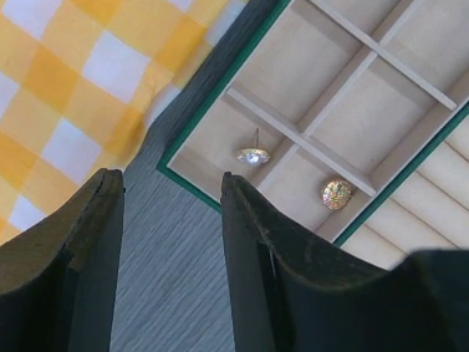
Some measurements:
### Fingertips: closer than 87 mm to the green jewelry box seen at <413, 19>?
no

